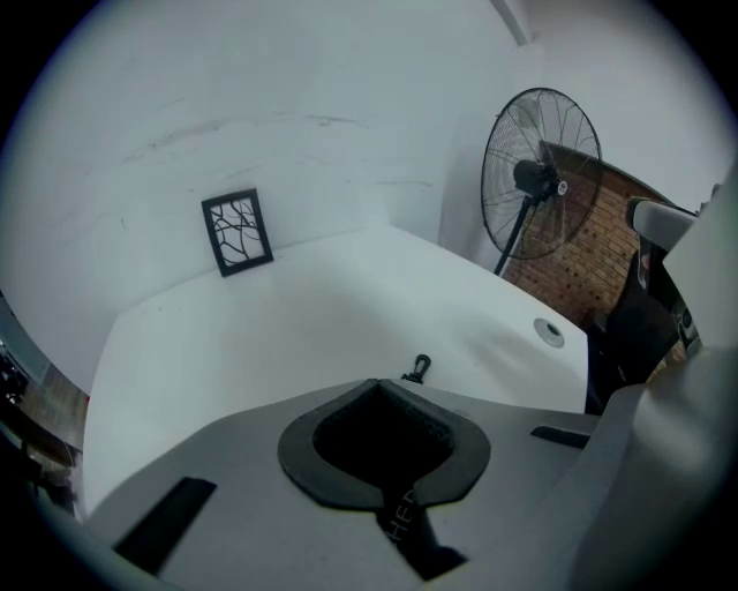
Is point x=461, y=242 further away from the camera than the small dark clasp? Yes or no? Yes.
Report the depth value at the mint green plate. I don't see the mint green plate anywhere in the frame.
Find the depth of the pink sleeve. There isn't a pink sleeve in this view.
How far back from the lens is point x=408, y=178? 49.9 centimeters.
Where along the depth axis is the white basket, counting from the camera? This image doesn't seem to have a white basket in it.
